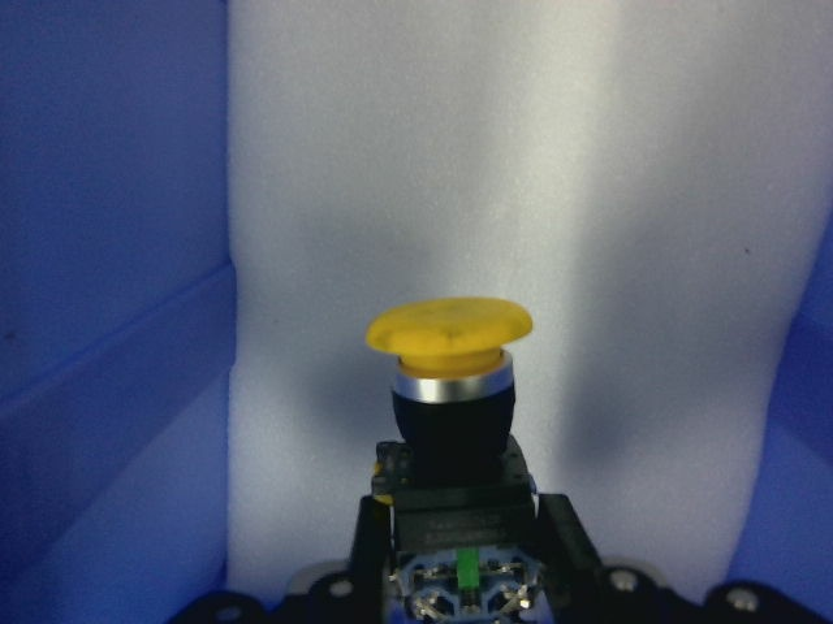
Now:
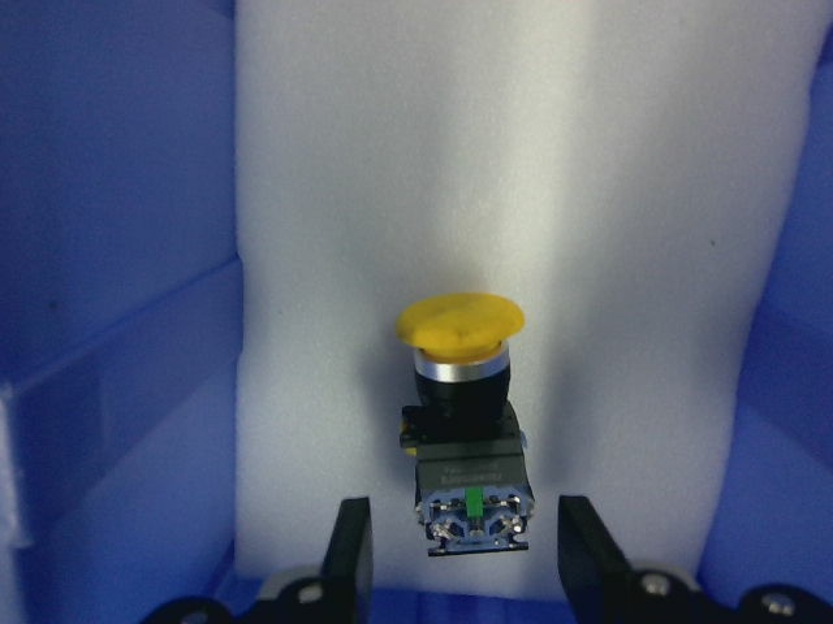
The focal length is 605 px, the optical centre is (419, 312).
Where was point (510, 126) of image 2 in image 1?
[529, 123]
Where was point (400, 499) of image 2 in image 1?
hidden
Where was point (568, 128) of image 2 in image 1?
[592, 125]
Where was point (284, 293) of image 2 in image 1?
[281, 301]
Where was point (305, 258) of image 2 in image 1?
[304, 263]
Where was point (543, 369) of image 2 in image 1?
[559, 385]
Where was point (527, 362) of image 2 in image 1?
[543, 376]
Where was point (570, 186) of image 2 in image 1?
[593, 188]
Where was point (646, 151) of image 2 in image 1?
[677, 151]
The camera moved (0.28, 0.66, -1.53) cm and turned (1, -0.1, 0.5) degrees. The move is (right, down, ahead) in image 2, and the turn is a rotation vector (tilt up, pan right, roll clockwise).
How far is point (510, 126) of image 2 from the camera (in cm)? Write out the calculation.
Match in image 1: (529, 123)
Lens distortion: small
Corrected for the turn = (529, 123) rotated by (-1, 0.1, -0.5) degrees = (528, 134)
Shift in x = 528 - 510 = 18 px
Pixels from centre = 528 - 419 = 109 px
Depth = (focal length × move right - pixels from centre × move ahead) / shift = (605 × 0.28 - 109 × (-1.53)) / 18 = (169.4 - (-166.77)) / 18 = 336.17 / 18 = 18.7 cm
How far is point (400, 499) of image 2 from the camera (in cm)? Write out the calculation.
Match in image 1: hidden, so can't triangulate
Estimated depth ≈ 22.4 cm
